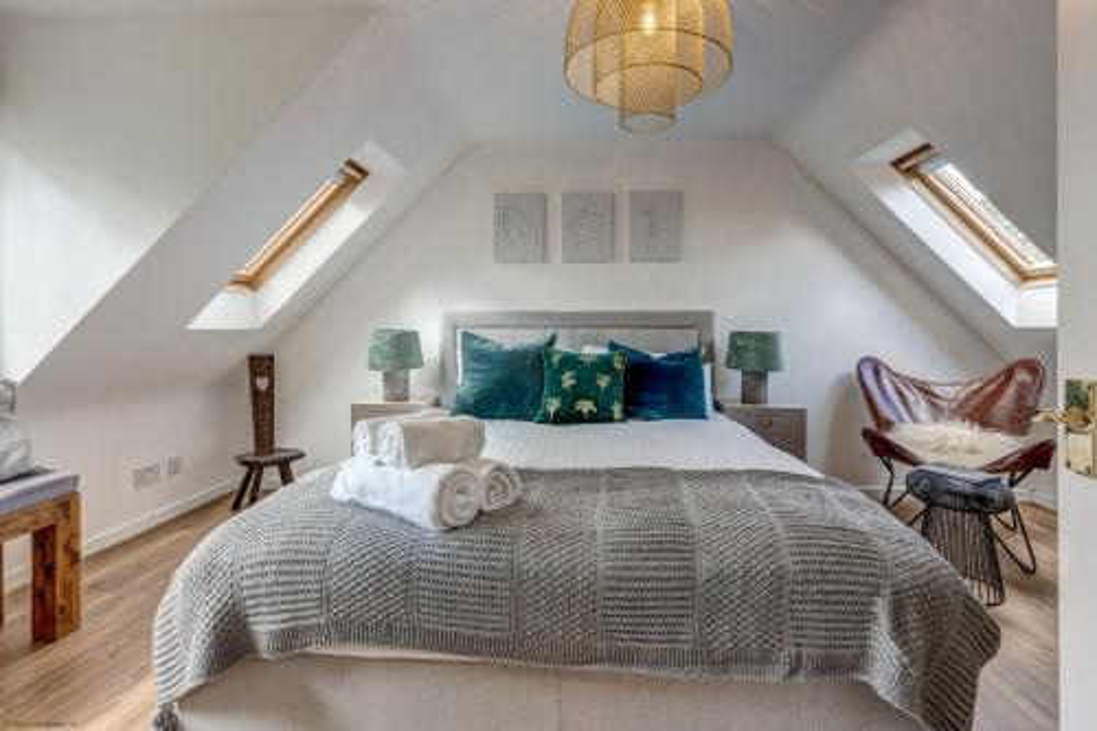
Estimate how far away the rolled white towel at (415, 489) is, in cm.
140.1
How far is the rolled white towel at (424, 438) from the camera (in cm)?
150.6
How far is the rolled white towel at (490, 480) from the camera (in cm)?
149.7
